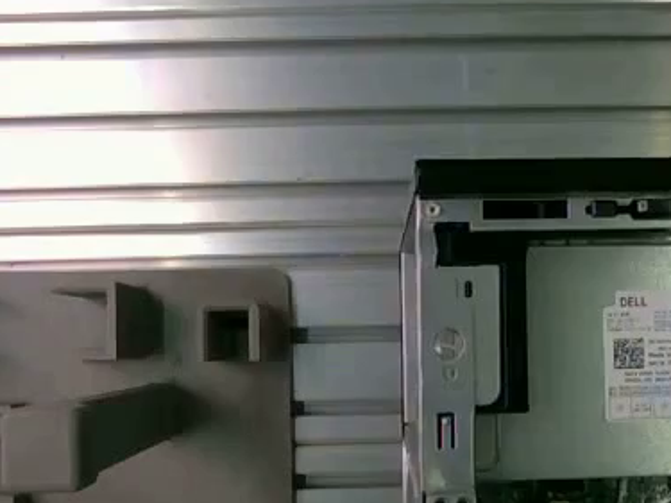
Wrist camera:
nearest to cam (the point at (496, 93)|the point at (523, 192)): The point at (523, 192)
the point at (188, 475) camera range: 37.6 centimeters
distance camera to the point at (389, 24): 40.5 centimeters
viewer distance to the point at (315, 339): 38.7 centimeters
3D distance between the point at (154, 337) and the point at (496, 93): 22.8 centimeters
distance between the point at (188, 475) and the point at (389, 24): 26.9 centimeters
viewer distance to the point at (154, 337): 38.1 centimeters
